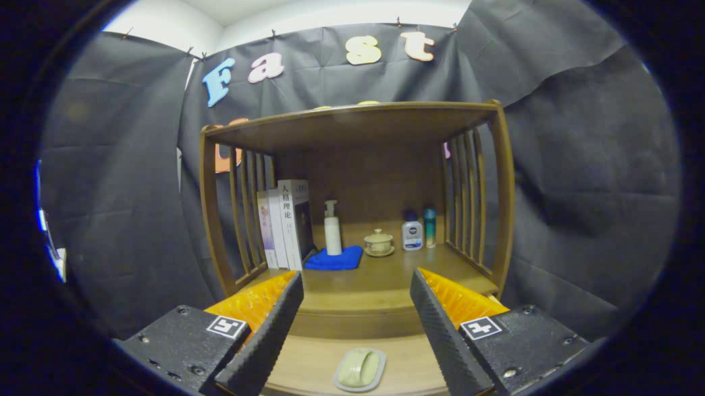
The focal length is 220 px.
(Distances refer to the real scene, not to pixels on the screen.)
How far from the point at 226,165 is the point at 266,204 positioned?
24.36 inches

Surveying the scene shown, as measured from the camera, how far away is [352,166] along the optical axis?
639 mm

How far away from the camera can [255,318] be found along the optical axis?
81 millimetres

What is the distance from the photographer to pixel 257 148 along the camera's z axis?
1.645 feet

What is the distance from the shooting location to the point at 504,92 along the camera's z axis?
682 millimetres

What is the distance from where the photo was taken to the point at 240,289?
38.9 cm

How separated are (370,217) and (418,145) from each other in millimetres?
289

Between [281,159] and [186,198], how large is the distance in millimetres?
767

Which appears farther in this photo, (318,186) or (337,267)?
(318,186)

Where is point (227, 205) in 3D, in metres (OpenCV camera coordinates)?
(-0.620, 0.050, 0.955)

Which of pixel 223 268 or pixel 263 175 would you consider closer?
pixel 223 268

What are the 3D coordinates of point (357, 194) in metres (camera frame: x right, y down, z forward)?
(0.015, -0.011, 0.647)

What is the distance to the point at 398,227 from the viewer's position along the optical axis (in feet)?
2.13

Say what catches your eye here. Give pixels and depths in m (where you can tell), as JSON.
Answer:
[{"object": "saucer", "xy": [381, 255], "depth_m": 0.585}, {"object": "countertop", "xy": [363, 289], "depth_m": 0.409}, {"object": "blue cloth", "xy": [335, 258], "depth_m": 0.569}, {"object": "light oval dish", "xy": [360, 369]}, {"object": "white pump bottle", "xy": [332, 228], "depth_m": 0.620}, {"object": "pulled-out wooden drawer", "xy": [302, 363]}]

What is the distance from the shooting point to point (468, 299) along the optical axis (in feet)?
0.31

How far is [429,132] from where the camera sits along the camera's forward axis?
0.46 m

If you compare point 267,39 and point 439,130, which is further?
point 267,39

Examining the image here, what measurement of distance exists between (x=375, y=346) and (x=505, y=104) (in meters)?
1.10
